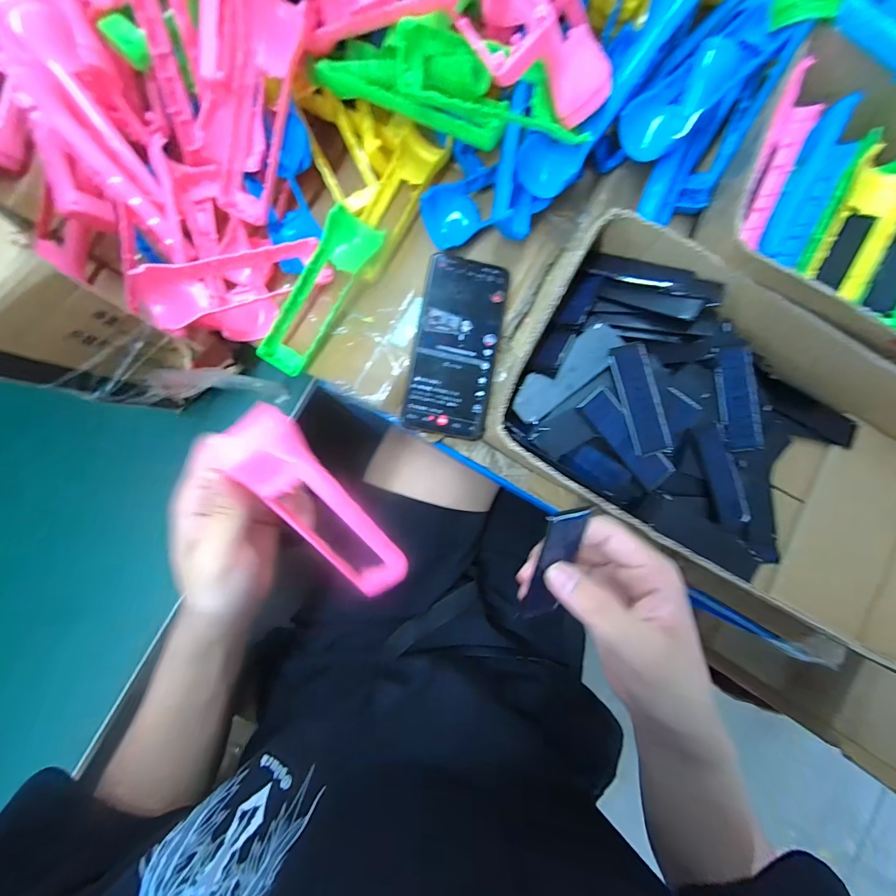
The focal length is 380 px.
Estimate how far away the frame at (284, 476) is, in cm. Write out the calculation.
Opposite edges: (209, 434), (401, 581)
Physical span parallel to the image plane ≈ 15.9 cm
Apparent span = √((401 - 209)² + (581 - 434)²) = 242 px
Distance from the camera = focal length × physical span / apparent span = 380 × 15.9 / 242 = 25.0 cm
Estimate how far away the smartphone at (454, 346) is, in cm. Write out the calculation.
Opposite edges: (471, 260), (440, 434)
Physical span parallel to the image plane ≈ 16.4 cm
Apparent span = √((471 - 440)² + (434 - 260)²) = 177 px
Distance from the camera = focal length × physical span / apparent span = 380 × 16.4 / 177 = 35.2 cm
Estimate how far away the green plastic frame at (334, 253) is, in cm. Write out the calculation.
Opposite edges: (360, 219), (272, 366)
Physical span parallel to the image plane ≈ 15.6 cm
Apparent span = √((360 - 272)² + (366 - 219)²) = 171 px
Distance from the camera = focal length × physical span / apparent span = 380 × 15.6 / 171 = 34.7 cm
